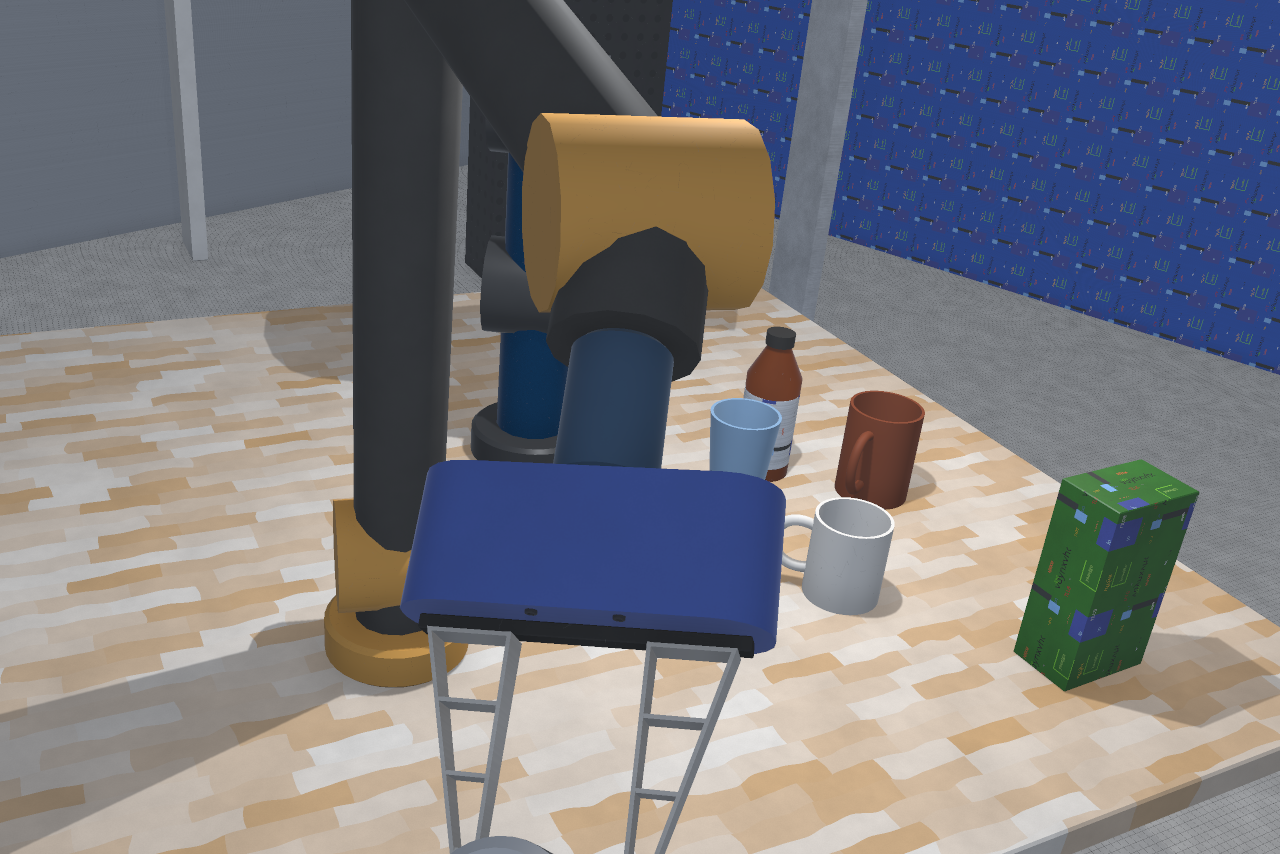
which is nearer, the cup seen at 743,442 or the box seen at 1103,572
the box
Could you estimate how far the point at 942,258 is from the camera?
475.2 cm
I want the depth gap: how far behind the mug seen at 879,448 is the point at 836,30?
118.4 cm
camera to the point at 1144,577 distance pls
100.8 cm
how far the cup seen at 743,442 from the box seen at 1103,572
35.4 cm
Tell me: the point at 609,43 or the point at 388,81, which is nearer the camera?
the point at 388,81
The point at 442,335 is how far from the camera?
83.5 cm
